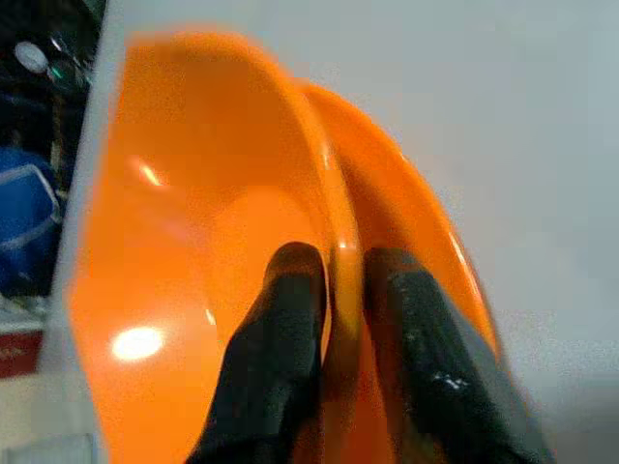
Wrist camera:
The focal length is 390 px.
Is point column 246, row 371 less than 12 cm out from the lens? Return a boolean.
True

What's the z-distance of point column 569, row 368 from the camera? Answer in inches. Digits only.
3.5

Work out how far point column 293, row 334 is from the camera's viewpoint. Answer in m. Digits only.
0.063

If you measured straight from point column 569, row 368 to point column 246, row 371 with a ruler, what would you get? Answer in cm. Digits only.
7.4

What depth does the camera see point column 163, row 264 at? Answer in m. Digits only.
0.209

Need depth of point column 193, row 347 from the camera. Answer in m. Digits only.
0.204

